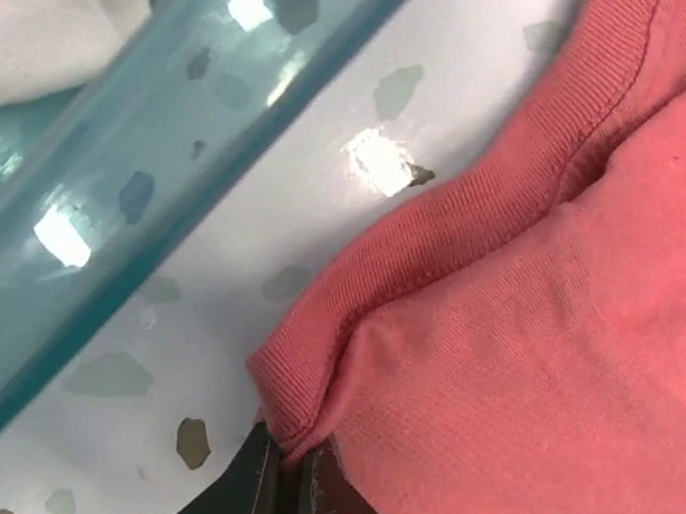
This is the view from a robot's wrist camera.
Projected onto the approach axis, the distance from the fingertips to the red cloth at (554,365) comes to 0.011 m.
To reach the red cloth at (554,365), the hand has to go right.
